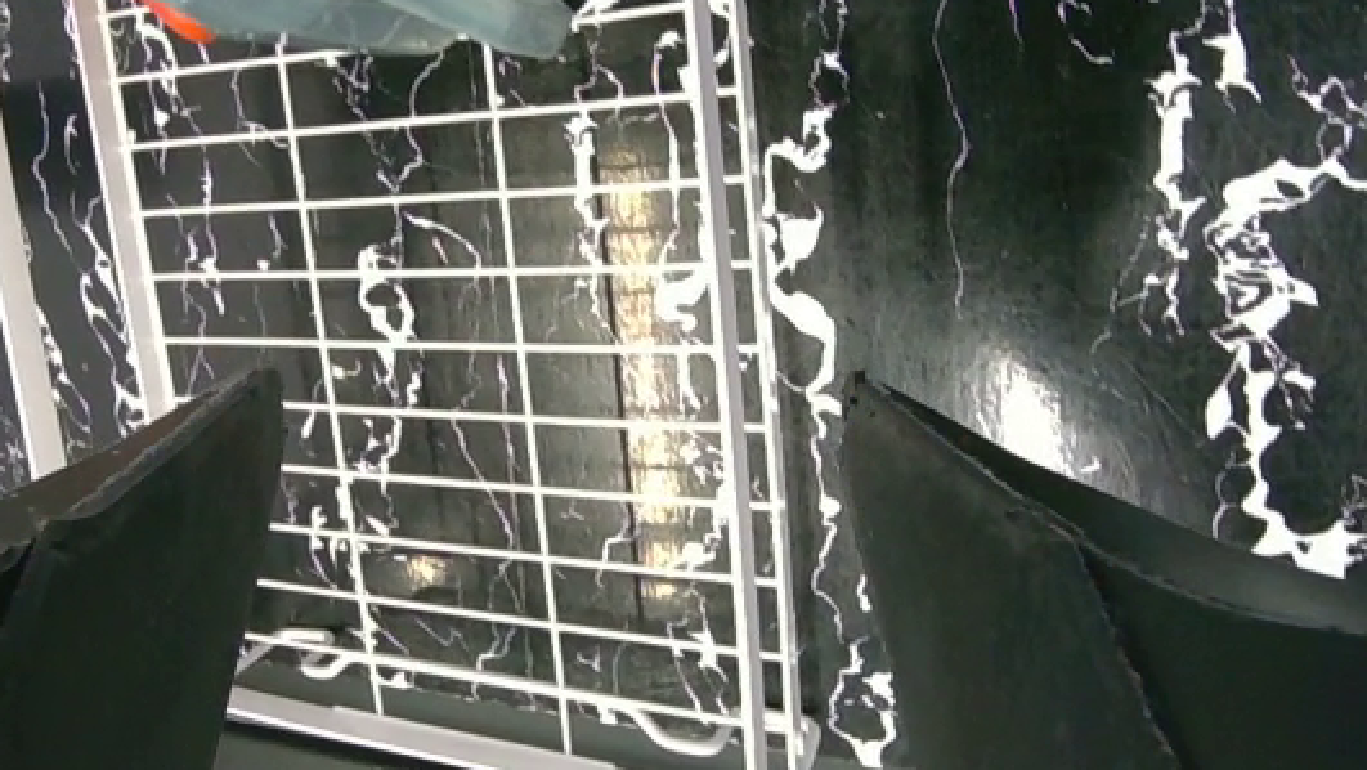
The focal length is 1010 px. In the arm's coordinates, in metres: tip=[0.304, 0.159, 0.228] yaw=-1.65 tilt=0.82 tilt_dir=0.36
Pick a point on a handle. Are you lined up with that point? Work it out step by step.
Handle: pixel (490, 3)
Going straight down, the gripper lands at: (826, 240)
Gap right in the picture: about -0.073 m
Gap up in the picture: about 0.072 m
Picture right, in the arm's axes = (cos(yaw), sin(yaw)) = (cos(-1.65), sin(-1.65)) = (-0.079, -0.997)
Picture up, in the arm's axes = (-sin(yaw), cos(yaw)) = (0.997, -0.079)
Move = gap right * picture right + gap up * picture up = -0.073 * (-0.079, -0.997) + 0.072 * (0.997, -0.079) = (0.078, 0.067) m
New position = tip + move = (0.304, 0.159) + (0.078, 0.067) = (0.382, 0.226) m
Length of the move = sqrt(0.078^2 + 0.067^2) = 0.103 m
Lined up (within 0.02 m)? 0.103 >= 0.02, so no
